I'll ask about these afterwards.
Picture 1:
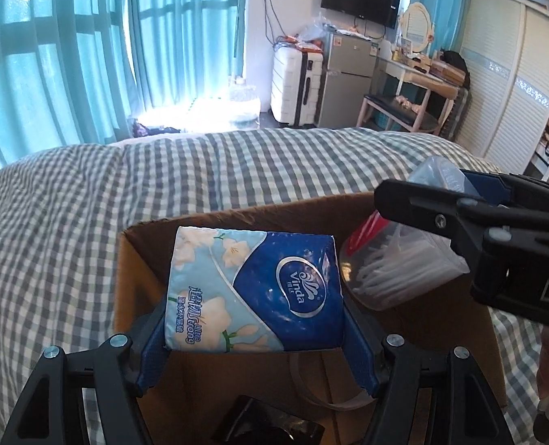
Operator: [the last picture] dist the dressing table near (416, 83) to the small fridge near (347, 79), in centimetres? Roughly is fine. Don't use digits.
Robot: Fifty-nine centimetres
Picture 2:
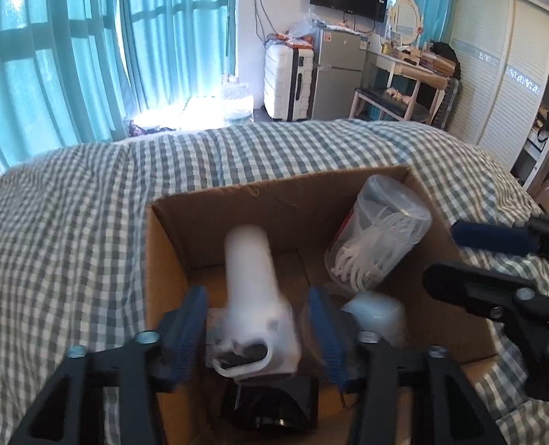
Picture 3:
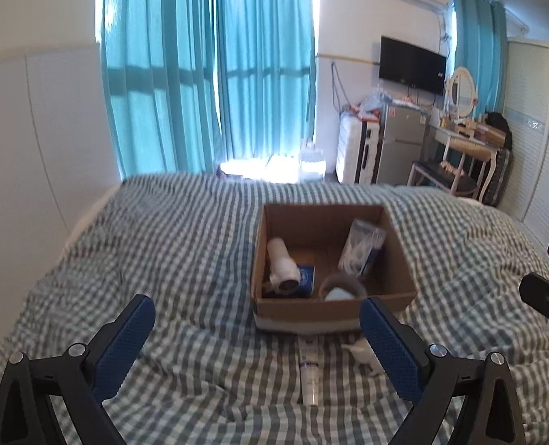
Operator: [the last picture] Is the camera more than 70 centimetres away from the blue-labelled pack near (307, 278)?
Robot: No
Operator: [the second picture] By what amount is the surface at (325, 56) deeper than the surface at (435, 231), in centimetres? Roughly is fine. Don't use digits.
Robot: One hundred twenty-nine centimetres
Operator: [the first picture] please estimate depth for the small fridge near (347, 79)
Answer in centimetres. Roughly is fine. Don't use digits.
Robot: One hundred fifty-six centimetres
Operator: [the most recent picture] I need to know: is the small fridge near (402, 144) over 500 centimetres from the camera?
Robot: No
